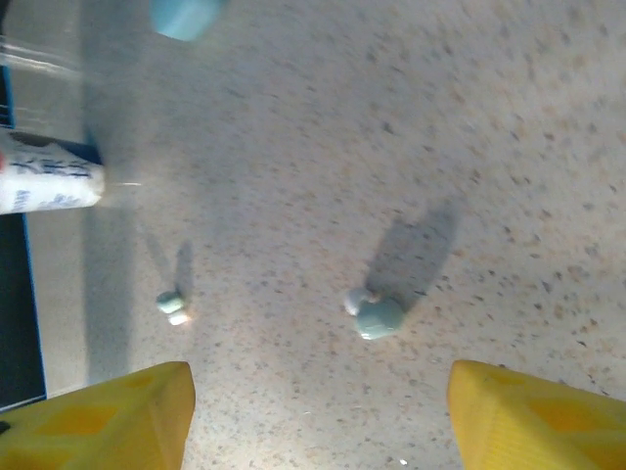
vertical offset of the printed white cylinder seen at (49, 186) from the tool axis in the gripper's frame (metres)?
Down by 0.035 m.
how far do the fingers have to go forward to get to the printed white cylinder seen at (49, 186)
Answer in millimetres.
254 mm.
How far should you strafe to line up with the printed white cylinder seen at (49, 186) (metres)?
Left by 0.239 m.
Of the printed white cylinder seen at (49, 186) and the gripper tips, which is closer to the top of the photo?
The printed white cylinder seen at (49, 186).
